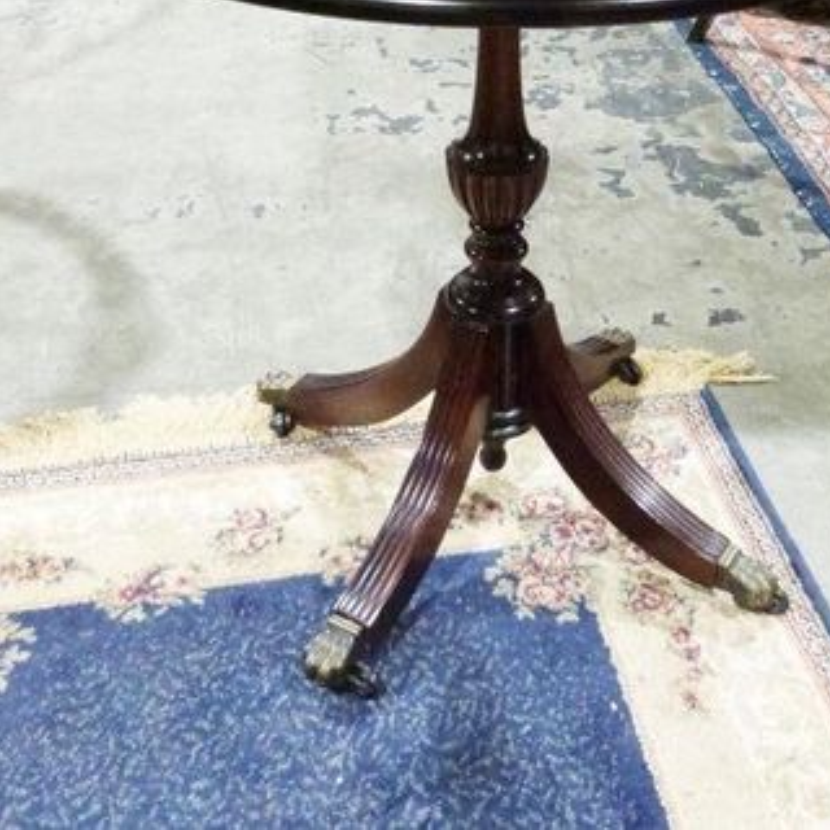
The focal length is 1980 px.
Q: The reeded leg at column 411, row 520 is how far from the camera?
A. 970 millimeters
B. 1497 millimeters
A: B
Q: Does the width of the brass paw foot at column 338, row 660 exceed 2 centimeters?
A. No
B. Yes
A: B
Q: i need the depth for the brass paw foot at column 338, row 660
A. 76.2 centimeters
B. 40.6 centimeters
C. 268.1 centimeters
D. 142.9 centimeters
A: D
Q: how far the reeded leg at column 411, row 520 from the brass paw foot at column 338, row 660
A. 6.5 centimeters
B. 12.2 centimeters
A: B
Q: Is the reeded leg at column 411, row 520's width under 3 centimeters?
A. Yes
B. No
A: B
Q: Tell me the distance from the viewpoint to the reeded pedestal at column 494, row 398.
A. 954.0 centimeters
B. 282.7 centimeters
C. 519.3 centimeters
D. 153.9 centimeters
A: D
